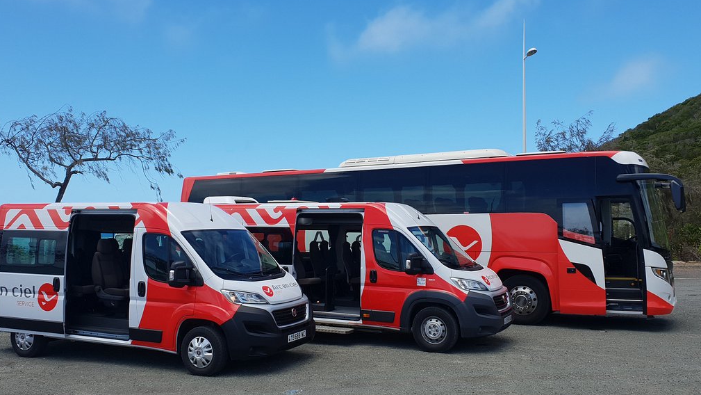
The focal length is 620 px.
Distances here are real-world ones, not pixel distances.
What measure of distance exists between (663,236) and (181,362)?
29.3 ft

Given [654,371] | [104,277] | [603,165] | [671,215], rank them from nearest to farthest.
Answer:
[654,371], [104,277], [603,165], [671,215]

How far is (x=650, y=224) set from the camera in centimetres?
1151

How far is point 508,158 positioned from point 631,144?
65.9 feet

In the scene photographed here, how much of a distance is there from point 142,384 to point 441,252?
4.92 m

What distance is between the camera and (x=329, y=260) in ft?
39.7

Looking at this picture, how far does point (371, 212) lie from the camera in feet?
34.7

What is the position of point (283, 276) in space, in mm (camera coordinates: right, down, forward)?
(-975, 1153, 9082)

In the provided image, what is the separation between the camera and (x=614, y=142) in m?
29.6

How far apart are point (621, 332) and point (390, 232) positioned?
495 centimetres

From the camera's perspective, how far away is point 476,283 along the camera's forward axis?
966 cm

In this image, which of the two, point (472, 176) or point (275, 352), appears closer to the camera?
point (275, 352)

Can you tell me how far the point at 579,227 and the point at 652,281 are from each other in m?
1.58

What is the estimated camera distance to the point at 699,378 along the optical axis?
7.67m

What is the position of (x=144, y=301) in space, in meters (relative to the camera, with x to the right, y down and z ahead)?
(-2.85, 1.44, 8.58)

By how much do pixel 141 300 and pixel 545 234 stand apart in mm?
7578

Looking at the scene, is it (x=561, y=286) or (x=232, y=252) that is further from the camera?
(x=561, y=286)

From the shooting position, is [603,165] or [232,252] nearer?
[232,252]

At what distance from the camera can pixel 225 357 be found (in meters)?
8.04

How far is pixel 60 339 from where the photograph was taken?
9619 mm

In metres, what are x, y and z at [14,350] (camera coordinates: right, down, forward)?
(-5.27, 2.41, 9.71)

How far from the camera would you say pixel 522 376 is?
25.8 feet

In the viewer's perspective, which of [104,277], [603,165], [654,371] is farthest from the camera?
[603,165]
